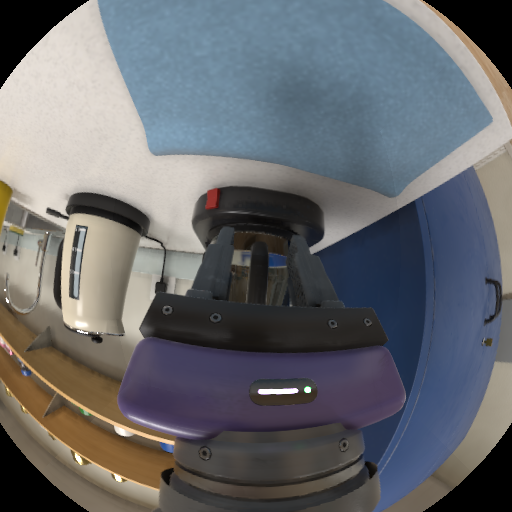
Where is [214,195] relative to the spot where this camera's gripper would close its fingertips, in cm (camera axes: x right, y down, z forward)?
(-4.8, -5.5, 3.0)

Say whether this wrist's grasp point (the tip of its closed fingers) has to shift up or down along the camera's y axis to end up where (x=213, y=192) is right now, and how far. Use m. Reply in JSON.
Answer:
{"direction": "up", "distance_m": 0.059}

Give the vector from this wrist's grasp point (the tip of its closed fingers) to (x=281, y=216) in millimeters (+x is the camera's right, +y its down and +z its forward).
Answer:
(21, -32, 30)

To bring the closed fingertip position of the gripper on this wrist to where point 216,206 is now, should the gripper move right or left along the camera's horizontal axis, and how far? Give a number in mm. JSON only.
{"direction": "left", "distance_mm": 45}

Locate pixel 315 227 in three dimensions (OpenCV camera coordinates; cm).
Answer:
(6.7, -3.2, 19.8)

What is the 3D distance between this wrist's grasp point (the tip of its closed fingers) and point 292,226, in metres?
0.062

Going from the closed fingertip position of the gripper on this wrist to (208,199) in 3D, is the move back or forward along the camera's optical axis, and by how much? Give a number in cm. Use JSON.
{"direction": "forward", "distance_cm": 3.4}

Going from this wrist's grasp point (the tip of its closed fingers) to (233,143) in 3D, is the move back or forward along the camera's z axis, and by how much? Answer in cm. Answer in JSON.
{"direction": "back", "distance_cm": 3.3}

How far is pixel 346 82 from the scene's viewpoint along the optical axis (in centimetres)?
6.0

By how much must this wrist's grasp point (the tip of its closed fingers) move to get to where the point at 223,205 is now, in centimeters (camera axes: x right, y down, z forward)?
(-3.8, -4.3, 2.9)

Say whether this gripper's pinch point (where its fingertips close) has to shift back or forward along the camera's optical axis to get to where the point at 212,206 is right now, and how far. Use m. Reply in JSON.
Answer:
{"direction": "forward", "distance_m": 0.028}

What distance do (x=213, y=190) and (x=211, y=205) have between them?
17 millimetres

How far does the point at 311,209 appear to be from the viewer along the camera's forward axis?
19.5cm

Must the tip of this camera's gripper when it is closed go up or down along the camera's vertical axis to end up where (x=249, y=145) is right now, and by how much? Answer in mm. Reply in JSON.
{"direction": "up", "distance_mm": 76}

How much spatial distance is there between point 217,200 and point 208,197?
1.3cm

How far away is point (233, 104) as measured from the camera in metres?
0.088

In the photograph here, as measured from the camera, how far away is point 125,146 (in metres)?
0.117

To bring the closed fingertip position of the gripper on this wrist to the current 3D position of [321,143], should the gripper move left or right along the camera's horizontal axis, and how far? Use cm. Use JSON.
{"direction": "right", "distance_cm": 4.5}

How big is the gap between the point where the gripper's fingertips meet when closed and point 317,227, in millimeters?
83

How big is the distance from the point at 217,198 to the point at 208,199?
0.012 meters
